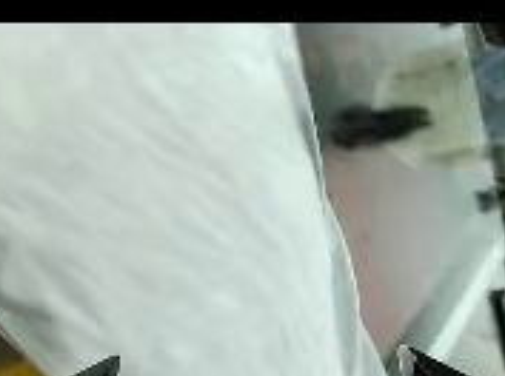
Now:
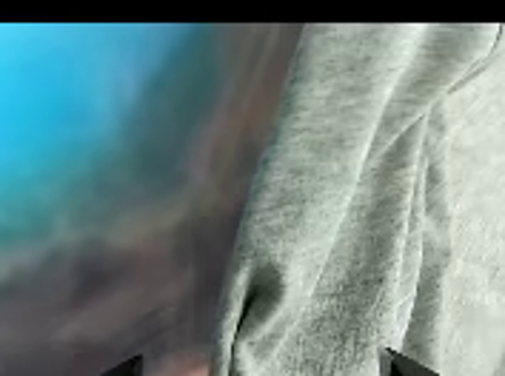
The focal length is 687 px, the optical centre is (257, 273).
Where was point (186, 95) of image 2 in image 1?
out of view
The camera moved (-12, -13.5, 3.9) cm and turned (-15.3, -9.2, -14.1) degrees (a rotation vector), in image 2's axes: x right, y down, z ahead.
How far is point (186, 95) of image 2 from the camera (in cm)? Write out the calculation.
Same point in image 1: out of view, so can't triangulate
Estimated depth ≈ 17.0 cm
